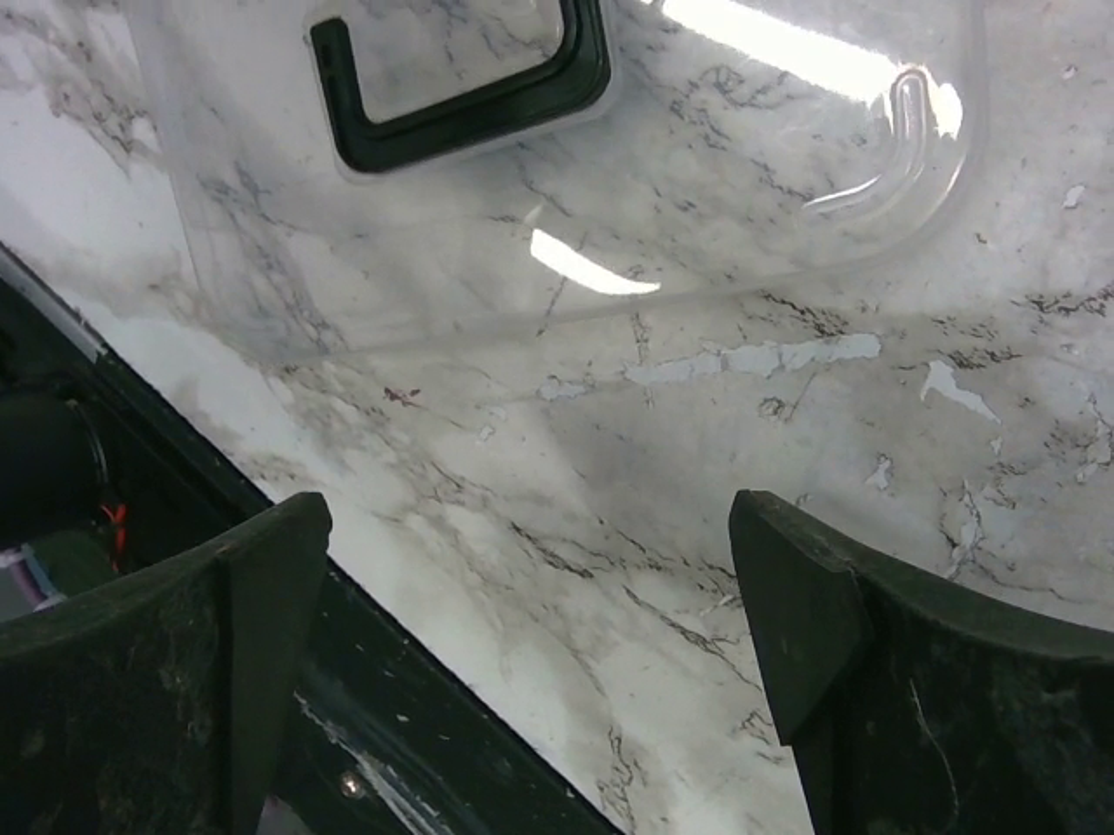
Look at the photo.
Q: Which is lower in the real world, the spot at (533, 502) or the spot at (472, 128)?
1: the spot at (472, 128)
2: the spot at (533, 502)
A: 2
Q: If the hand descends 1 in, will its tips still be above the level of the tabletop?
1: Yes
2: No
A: 1
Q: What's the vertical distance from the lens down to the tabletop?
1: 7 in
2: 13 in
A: 1
